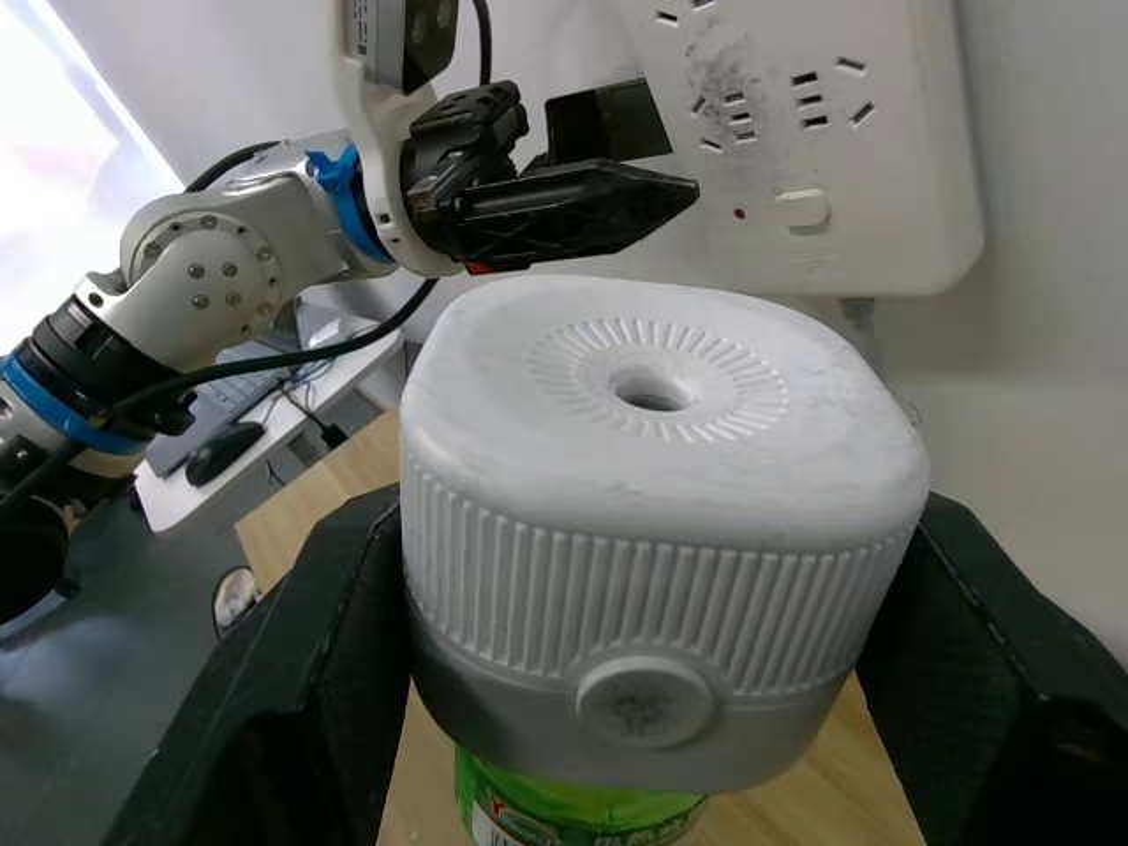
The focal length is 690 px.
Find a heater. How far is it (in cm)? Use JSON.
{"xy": [653, 512], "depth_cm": 6.1}
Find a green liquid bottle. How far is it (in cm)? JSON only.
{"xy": [564, 820], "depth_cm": 8.6}
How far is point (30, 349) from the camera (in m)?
0.263
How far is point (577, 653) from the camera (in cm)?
6.7
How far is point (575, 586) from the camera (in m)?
0.063
